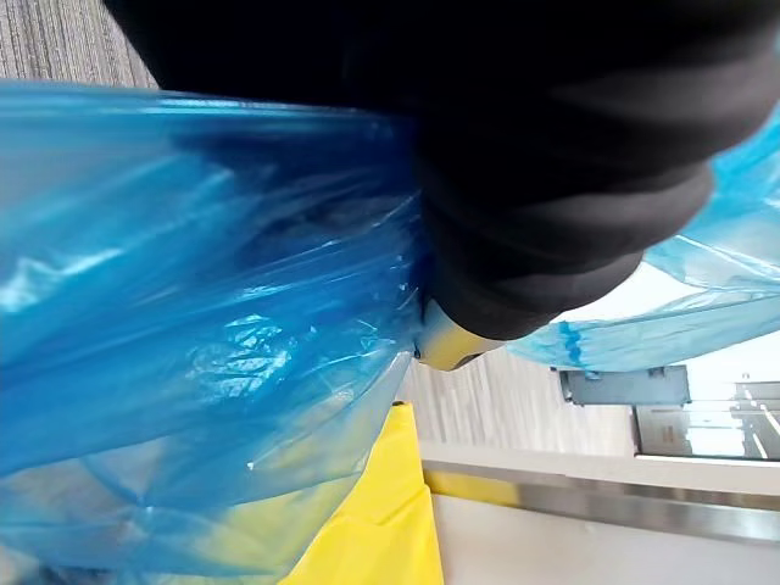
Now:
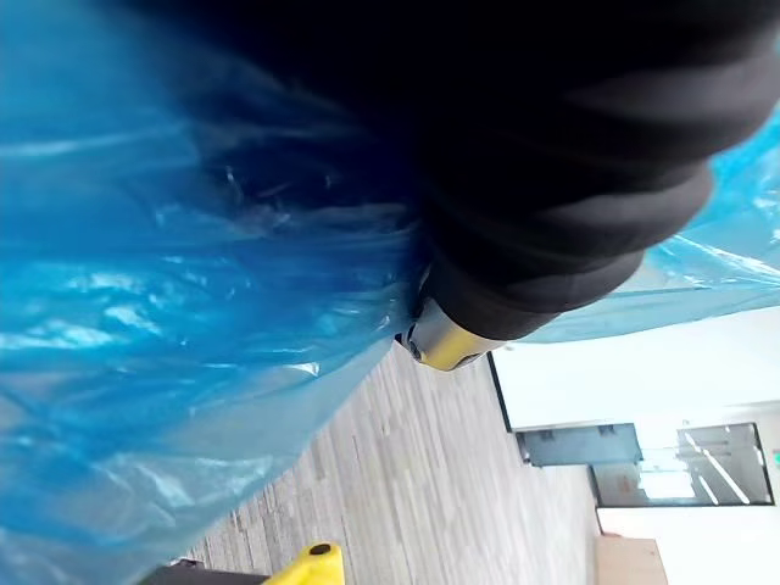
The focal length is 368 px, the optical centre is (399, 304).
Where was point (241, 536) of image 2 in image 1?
hidden
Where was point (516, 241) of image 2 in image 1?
on the gripper
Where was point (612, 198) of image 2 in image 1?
on the gripper
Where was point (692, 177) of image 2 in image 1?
on the gripper
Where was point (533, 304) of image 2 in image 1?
on the gripper
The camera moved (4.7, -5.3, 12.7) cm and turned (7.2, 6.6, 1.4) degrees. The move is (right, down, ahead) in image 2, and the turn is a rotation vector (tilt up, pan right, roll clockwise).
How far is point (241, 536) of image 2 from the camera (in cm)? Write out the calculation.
In image 1: hidden, so can't triangulate
Depth ≈ 82.1 cm
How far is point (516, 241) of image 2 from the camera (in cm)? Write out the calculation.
In image 1: it moves with the camera, so can't triangulate
Depth ≈ 7.6 cm
